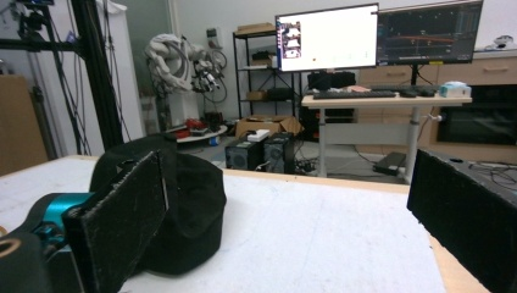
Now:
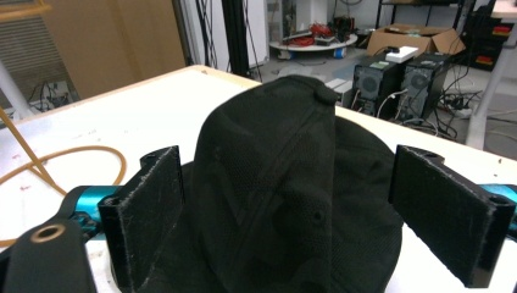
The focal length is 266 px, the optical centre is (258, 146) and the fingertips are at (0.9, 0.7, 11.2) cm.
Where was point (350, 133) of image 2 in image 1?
[192, 160]
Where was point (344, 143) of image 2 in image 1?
[188, 165]
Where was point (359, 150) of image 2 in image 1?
[196, 167]
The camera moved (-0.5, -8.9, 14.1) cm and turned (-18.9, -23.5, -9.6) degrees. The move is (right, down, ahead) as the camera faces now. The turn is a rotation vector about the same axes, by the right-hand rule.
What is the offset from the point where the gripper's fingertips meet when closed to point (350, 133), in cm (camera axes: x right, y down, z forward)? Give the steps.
Same point in image 1: (192, 160)
Lens distortion: small
Corrected for the turn = (192, 160) rotated by (18.9, 23.5, 9.6) degrees = (309, 68)
Disparity in y = 68 - 133 = -65 px
Pixels from centre = 68 - 146 = -78 px
Depth = (focal length * move down - pixels from centre * move ahead) / disparity = (266 * (-8.9) - (-78) * 14.1) / (-65) = (-2367.4 - (-1099.8)) / (-65) = -1267.6 / (-65) = 19.5 cm
Right of the camera = (x - centre x) * depth / focal length = (350 - 258) * 19.5 / 266 = 6.7 cm
Down from the camera = (y - centre y) * depth / focal length = (133 - 146) * 19.5 / 266 = -1.0 cm
Offset = (right, down, depth) - fingertips = (6.7, -1.0, 19.5) - (0.9, 0.7, 11.2) = (5.8, -1.7, 8.3) cm
If I closed now, would that point be between the fingertips? no
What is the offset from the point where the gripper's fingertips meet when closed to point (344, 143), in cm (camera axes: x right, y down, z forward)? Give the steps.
Same point in image 1: (188, 165)
Lens distortion: small
Corrected for the turn = (188, 165) rotated by (18.9, 23.5, 9.6) degrees = (304, 72)
Disparity in y = 72 - 143 = -71 px
Pixels from centre = 72 - 146 = -74 px
Depth = (focal length * move down - pixels from centre * move ahead) / disparity = (266 * (-8.9) - (-74) * 14.1) / (-71) = (-2367.4 - (-1043.4)) / (-71) = -1324 / (-71) = 18.6 cm
Right of the camera = (x - centre x) * depth / focal length = (344 - 258) * 18.6 / 266 = 6.0 cm
Down from the camera = (y - centre y) * depth / focal length = (143 - 146) * 18.6 / 266 = -0.2 cm
Offset = (right, down, depth) - fingertips = (6.0, -0.2, 18.6) - (0.9, 0.7, 11.2) = (5.1, -0.9, 7.4) cm
If I closed now, would that point be between the fingertips? no
